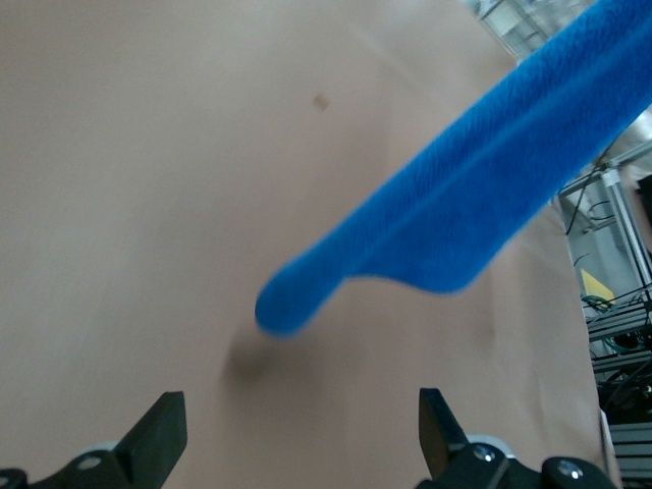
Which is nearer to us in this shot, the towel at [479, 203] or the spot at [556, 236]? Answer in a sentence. The nearer to the camera, of the towel at [479, 203] and the spot at [556, 236], is the towel at [479, 203].
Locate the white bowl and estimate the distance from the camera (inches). I don't see a white bowl.
